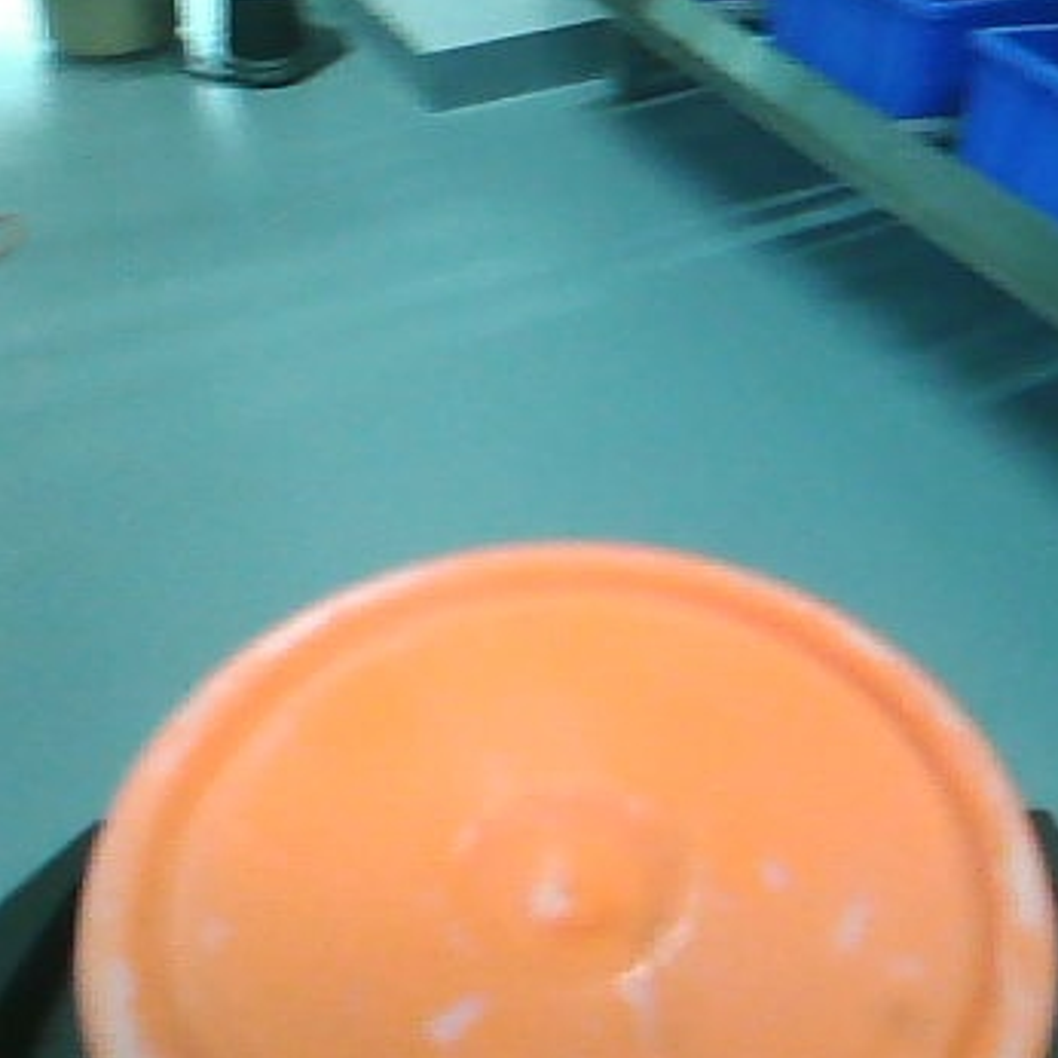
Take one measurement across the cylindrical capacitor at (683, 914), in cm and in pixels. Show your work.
True span: about 6.3 cm
Endpoints: (81, 914), (1053, 914)
Apparent span = 1053 - 81 = 972 px
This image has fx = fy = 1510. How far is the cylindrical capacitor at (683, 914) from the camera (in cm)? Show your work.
Depth = focal length * true span / apparent span = 1510 * 6.3 / 972 = 9.8 cm
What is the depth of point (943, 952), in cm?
9.8
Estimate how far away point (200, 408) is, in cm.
197.7
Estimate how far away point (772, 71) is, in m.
2.021
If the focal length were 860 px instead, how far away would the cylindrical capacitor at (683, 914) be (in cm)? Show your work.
Depth = focal length * true span / apparent span = 860 * 6.3 / 972 = 5.6 cm
